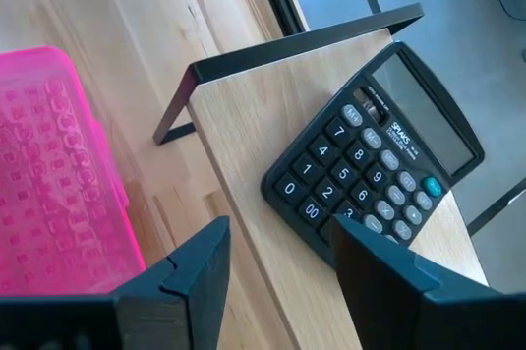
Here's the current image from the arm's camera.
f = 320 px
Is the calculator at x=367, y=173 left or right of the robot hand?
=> Right.
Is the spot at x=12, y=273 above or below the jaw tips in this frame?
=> Below.
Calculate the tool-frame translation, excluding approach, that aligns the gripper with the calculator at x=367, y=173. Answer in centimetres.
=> Right by 6.6 centimetres and down by 2.1 centimetres.
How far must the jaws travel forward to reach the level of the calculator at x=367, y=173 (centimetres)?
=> 11.0 centimetres.
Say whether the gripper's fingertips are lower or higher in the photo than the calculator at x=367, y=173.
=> Lower.
